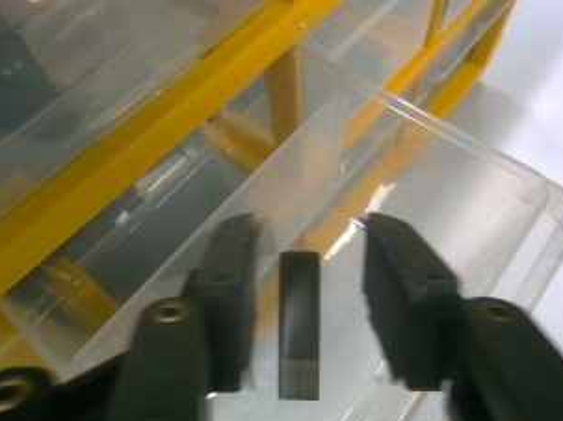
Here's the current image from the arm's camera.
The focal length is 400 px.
Query: Need to know how long the small dark rectangular block is before moving on.
Result: 59 mm
Query: What's the small dark rectangular block's width?
Result: 16 mm
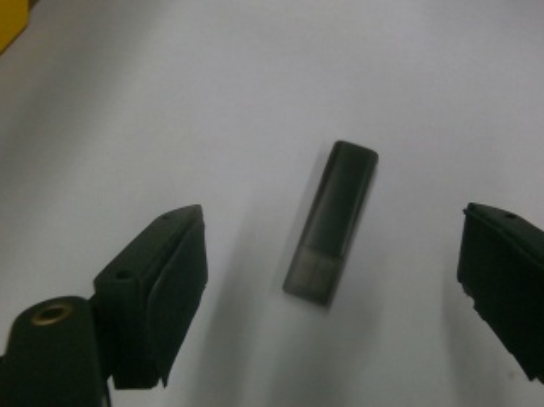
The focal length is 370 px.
Query: What's the bar's width?
Result: 18 mm
